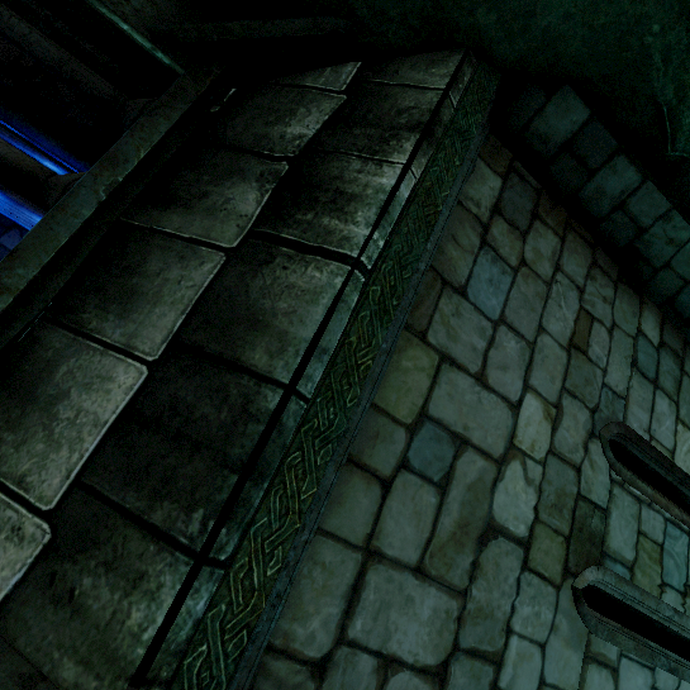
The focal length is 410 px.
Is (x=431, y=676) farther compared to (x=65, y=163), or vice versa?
(x=65, y=163)

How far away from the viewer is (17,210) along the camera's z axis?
694cm

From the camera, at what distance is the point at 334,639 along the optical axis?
5.79 ft

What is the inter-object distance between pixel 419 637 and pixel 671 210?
3.35m

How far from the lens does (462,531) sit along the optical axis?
7.07ft

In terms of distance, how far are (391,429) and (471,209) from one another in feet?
4.85

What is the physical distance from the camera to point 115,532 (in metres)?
1.44

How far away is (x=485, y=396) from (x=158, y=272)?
1.87m

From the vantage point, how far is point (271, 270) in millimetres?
1836

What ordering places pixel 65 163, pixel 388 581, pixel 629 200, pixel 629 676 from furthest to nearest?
1. pixel 65 163
2. pixel 629 200
3. pixel 629 676
4. pixel 388 581

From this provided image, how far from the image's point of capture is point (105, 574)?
1.39 metres

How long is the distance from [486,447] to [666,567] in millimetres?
1882

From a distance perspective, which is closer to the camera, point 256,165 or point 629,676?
point 256,165

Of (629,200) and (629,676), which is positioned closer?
(629,676)

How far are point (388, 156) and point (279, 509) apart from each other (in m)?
1.73

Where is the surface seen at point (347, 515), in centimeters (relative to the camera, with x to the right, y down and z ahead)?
(1, 76, 186)

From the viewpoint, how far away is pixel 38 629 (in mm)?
1349

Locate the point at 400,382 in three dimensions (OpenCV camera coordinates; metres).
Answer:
(0.29, 0.19, 2.09)

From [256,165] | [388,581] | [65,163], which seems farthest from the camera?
[65,163]

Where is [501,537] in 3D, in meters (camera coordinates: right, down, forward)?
(0.86, 1.04, 2.27)

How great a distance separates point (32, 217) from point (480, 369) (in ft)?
26.7

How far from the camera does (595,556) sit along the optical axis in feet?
8.52

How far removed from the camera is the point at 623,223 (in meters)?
3.04
